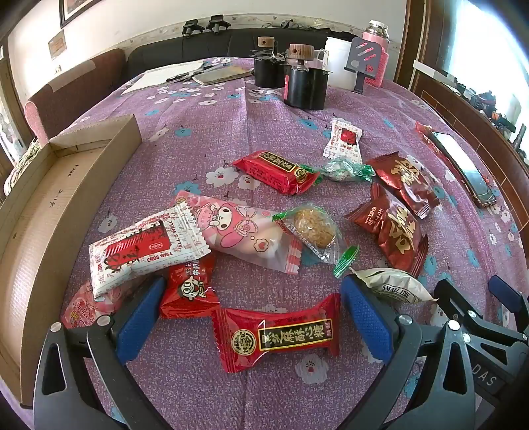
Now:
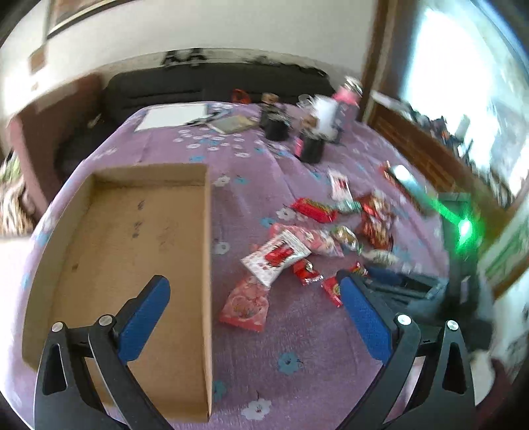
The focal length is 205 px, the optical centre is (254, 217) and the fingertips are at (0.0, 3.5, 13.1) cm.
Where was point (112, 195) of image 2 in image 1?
[61, 163]
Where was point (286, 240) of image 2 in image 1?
[169, 222]
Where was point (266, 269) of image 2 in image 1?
[100, 270]
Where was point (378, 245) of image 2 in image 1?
[396, 254]
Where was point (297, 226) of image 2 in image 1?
[215, 196]
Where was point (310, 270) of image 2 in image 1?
[190, 292]
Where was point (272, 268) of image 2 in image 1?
[107, 271]
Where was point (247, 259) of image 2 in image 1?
[93, 246]
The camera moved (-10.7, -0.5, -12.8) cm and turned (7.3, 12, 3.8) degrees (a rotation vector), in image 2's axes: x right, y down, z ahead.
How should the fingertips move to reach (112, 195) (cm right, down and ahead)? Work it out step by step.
Match in image 1: (61, 163)
Lens distortion: too large to triangulate
Depth: about 26.4 cm
Right of the camera: about -22.5 cm
Down from the camera: about -3.4 cm
Offset = (right, down, depth) - fingertips = (-22.5, -3.4, 26.4) - (0.0, 3.5, 13.1) = (-22.5, -6.9, 13.3) cm
Between the fingers? no
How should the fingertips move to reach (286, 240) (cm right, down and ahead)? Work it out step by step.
Match in image 1: (169, 222)
Lens distortion: small
Without the rotation = (169, 222) rotated by (-7.3, -12, -3.8) degrees = (113, 259)
Shift in x = 113 - 286 = -173 px
Pixels from centre = 113 - 254 = -141 px
Depth = (focal length * move right - pixels from centre * move ahead) / shift = (205 * (-10.7) - (-141) * (-12.8)) / (-173) = (-2193.5 - 1804.8) / (-173) = -3998.3 / (-173) = 23.1 cm
Right of the camera = (x - centre x) * depth / focal length = (286 - 254) * 23.1 / 205 = 3.6 cm
Down from the camera = (y - centre y) * depth / focal length = (240 - 217) * 23.1 / 205 = 2.6 cm
Offset = (right, down, depth) - fingertips = (3.6, 2.6, 23.1) - (0.0, 3.5, 13.1) = (3.6, -0.9, 10.0) cm
Between the fingers? no
